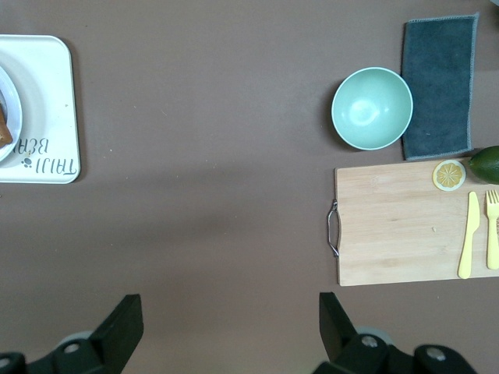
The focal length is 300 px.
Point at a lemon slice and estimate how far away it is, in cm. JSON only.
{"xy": [449, 173], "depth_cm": 55.1}
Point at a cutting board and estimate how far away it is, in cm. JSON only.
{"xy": [402, 226], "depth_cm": 57.4}
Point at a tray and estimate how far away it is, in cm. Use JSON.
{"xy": [44, 156], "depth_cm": 57.4}
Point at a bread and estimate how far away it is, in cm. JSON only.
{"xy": [5, 138], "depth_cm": 53.4}
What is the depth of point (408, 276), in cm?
59.1
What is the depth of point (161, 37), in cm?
53.3
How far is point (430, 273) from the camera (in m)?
0.59
